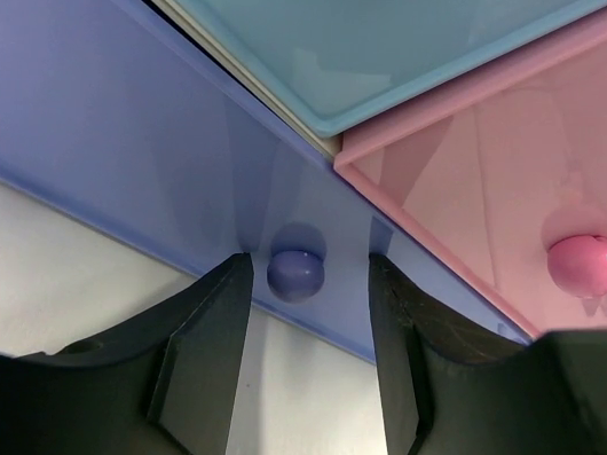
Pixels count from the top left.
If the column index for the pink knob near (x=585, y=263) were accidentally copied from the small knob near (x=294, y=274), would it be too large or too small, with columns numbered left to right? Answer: Too small.
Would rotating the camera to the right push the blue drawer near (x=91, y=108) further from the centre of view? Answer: Yes.
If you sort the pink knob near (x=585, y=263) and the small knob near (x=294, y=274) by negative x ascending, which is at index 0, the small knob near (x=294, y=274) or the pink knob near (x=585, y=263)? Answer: The pink knob.
